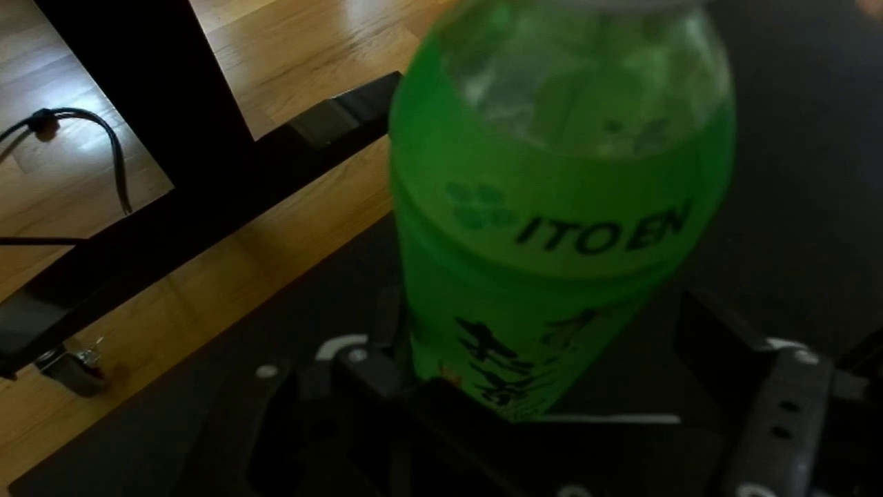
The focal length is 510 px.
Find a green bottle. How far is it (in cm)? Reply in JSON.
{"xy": [562, 119], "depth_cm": 7.3}
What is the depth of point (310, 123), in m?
0.708
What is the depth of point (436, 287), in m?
0.109
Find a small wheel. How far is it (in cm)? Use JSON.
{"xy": [59, 364], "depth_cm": 59.4}
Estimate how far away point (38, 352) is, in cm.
57.1
